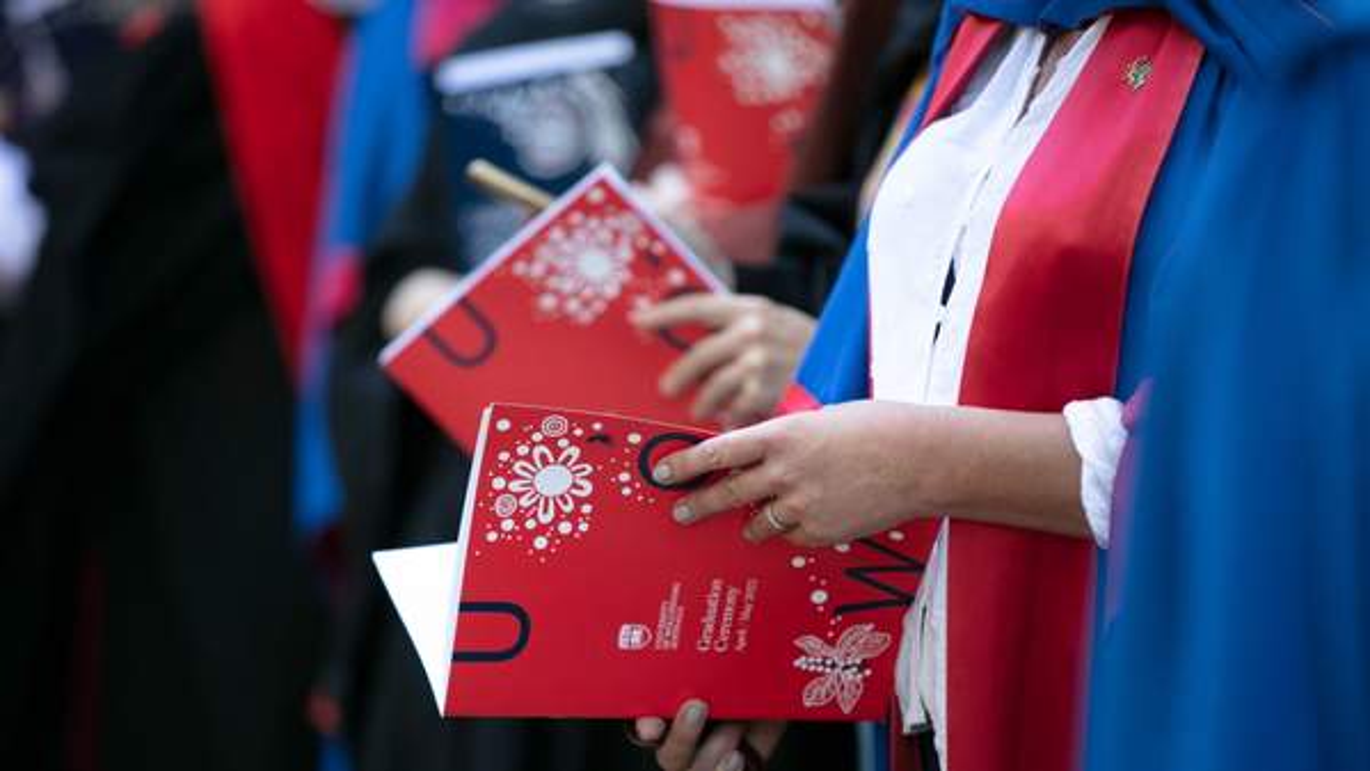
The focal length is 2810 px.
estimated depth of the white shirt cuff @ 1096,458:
179.6cm
